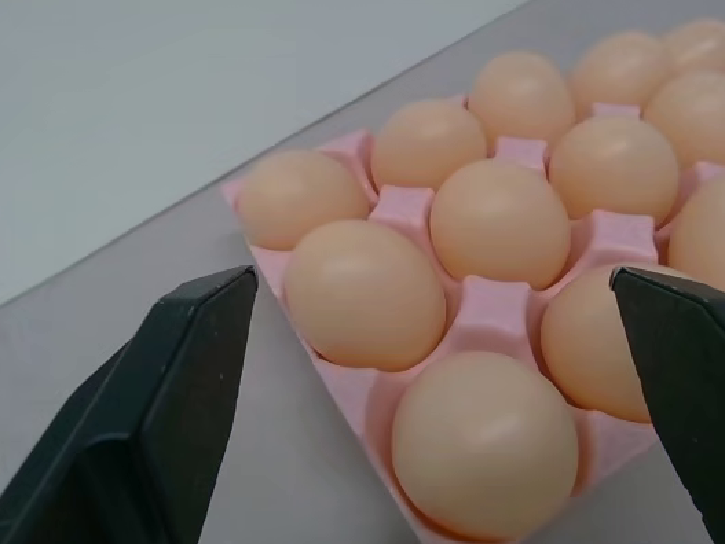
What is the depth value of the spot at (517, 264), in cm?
14.5 centimeters, roughly.
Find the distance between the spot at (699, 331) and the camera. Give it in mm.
Depth: 75 millimeters.
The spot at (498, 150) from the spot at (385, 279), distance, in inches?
It's about 3.0 inches.
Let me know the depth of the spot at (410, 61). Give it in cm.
Somewhere near 29.6 centimeters.
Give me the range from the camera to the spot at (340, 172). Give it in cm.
Estimated at 16.9 centimeters.
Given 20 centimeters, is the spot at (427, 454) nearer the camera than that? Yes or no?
yes
